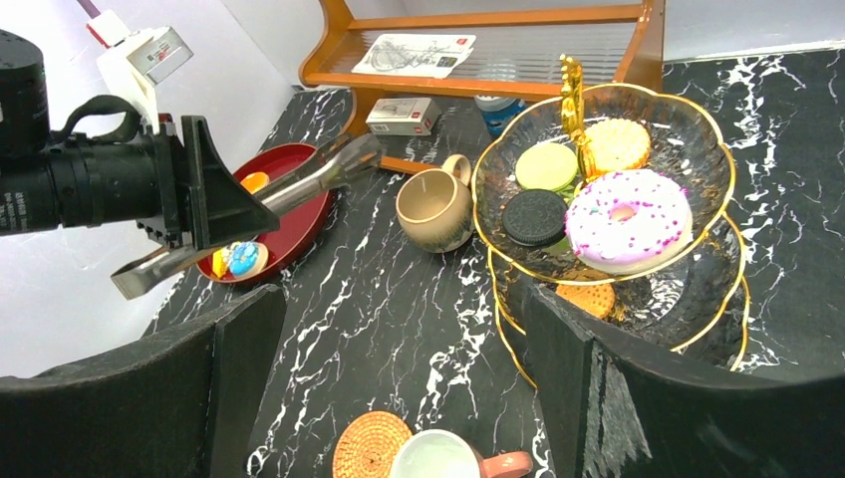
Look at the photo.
Q: If a divider were set up midway between the pink doughnut and the tan mug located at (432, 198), which compartment would the tan mug end up in, from the camera's view: left or right?
A: left
Q: Would panning the wrist camera slightly right bring the pink doughnut nearer the image centre?
A: yes
